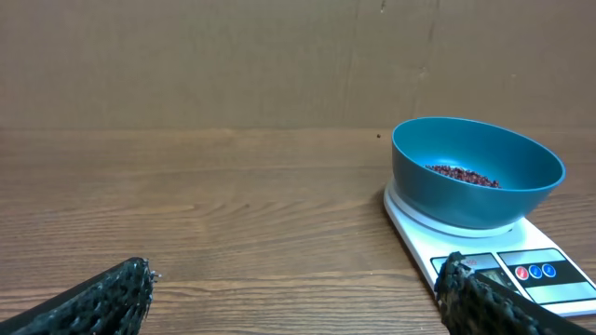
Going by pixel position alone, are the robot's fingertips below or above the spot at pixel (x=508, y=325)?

Above.

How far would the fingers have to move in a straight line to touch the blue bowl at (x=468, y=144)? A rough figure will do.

~0.38 metres.

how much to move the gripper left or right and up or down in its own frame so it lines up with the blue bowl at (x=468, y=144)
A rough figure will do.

Right: 0.22 metres; down: 0.07 metres.

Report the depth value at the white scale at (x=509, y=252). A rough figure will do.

~0.30 metres.

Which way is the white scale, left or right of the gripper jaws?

Right.

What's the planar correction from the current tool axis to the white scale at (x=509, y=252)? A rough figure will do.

Right: 0.21 metres; down: 0.14 metres.

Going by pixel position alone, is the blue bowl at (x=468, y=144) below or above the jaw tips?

Above.

